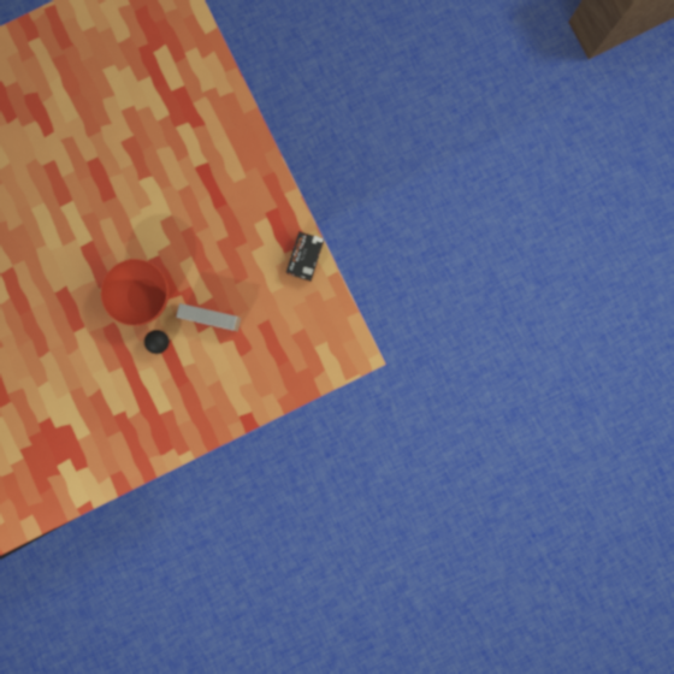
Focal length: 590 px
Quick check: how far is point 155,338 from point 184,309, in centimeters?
About 6 cm
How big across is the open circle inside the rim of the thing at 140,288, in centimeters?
About 9 cm
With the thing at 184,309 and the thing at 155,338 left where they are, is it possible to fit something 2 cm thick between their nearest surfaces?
Yes
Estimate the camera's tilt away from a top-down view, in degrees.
About 3°
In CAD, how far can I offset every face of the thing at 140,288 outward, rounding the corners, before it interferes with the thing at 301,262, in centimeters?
About 17 cm
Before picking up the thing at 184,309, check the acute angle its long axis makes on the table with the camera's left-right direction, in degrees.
About 13°
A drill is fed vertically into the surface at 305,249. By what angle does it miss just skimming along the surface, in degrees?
About 90°
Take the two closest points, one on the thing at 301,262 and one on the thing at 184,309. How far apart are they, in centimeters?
About 10 cm
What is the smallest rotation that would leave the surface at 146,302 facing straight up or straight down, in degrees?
About 0°
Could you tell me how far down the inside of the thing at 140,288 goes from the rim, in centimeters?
About 4 cm
